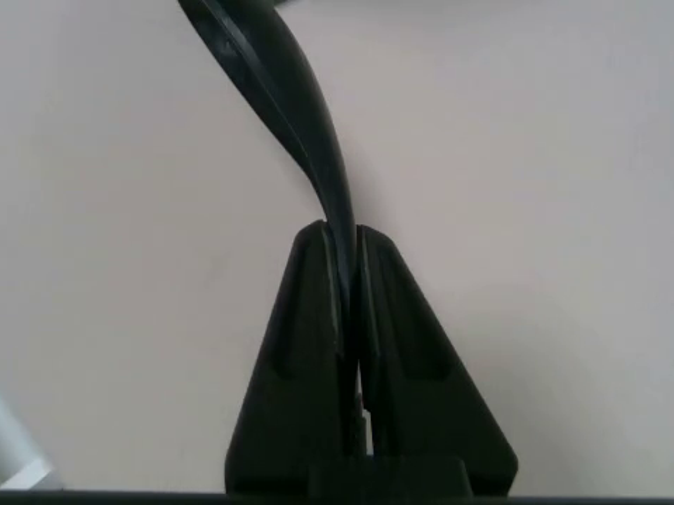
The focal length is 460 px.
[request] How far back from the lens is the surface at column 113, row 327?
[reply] 18.3 cm
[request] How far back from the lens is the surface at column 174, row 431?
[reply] 17.6 cm
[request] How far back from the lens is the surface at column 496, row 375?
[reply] 21.4 cm
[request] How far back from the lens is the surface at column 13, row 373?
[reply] 17.2 cm
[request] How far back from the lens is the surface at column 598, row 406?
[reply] 22.0 cm
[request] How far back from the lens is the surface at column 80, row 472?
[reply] 16.7 cm
